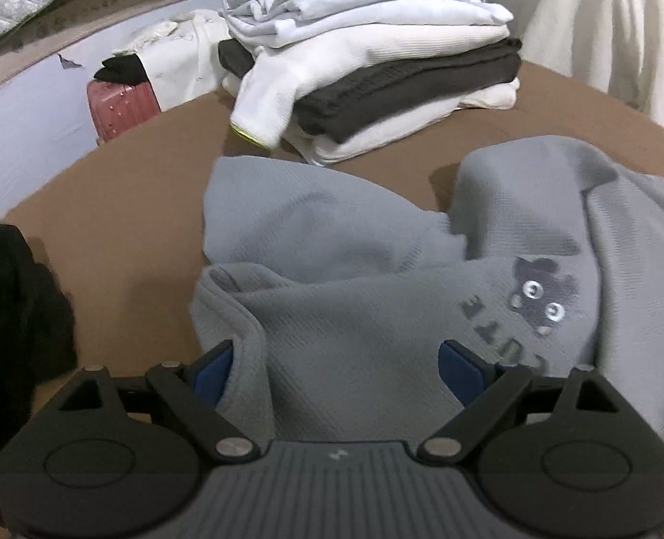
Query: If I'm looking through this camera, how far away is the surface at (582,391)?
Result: The depth is 78 mm.
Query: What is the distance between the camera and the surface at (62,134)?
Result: 639 mm or so.
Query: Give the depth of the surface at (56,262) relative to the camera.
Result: Depth: 306 mm.
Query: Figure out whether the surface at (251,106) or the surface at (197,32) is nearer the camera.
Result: The surface at (251,106) is in front.
